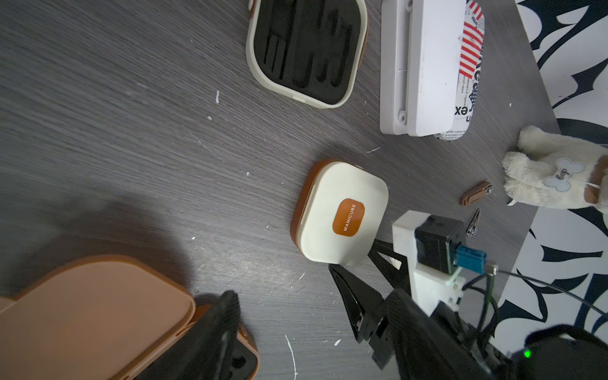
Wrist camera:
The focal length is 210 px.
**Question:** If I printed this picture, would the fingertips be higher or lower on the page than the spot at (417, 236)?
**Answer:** lower

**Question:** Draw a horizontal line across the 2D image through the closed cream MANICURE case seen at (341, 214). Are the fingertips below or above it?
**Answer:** below

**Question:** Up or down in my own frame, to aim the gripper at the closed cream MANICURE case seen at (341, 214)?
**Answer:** down

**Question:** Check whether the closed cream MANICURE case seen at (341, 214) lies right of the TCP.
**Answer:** yes

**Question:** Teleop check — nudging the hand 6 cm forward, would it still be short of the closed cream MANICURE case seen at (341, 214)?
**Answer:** yes

